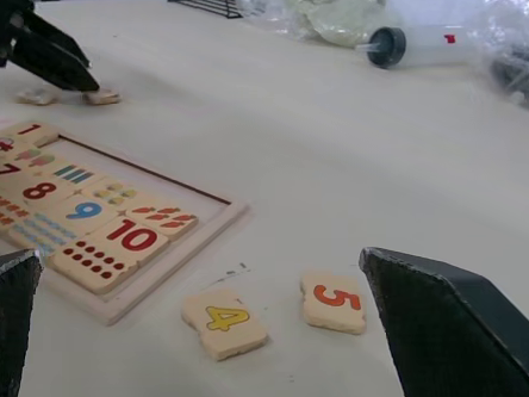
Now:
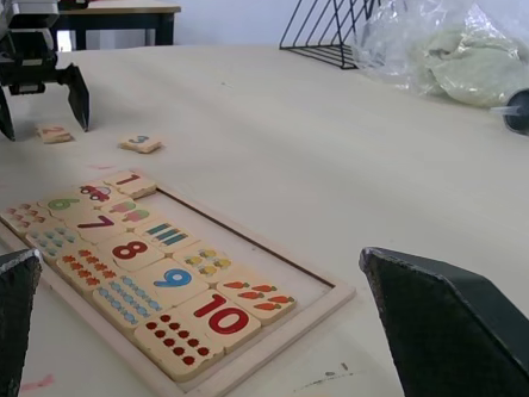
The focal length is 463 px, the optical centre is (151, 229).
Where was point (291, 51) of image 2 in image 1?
[179, 3]
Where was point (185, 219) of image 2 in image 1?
[90, 160]
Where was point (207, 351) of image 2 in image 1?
[122, 265]
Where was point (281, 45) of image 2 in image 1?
out of view
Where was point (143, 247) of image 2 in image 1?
[52, 187]
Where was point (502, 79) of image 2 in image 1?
[364, 20]
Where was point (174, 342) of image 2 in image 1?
[91, 262]
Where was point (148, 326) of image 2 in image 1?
[65, 252]
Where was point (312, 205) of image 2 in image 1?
[207, 138]
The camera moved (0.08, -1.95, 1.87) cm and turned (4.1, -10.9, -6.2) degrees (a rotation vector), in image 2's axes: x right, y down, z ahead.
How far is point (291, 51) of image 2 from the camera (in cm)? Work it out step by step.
Same point in image 1: (179, 3)
Lens distortion: small
With the camera's turn undone = (179, 3) rotated by (-4.1, 10.9, 6.2) degrees = (290, 45)
Shift in y = 45 − 51 = -6 px, too small to triangulate
Depth by eye ≈ 87.1 cm
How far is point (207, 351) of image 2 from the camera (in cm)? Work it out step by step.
Same point in image 1: (122, 265)
Lens distortion: small
With the camera's turn undone = (122, 265) rotated by (-4.1, 10.9, 6.2) degrees = (205, 300)
Shift in y = 300 − 351 = -51 px
Pixels from centre = 300 − 229 = 71 px
Depth = (focal length × move down − pixels from centre × move ahead) / shift = (463 × (-1.95) − 71 × 1.87) / (-51) = (-902.85 − 132.77) / (-51) = -1035.62 / (-51) = 20.3 cm
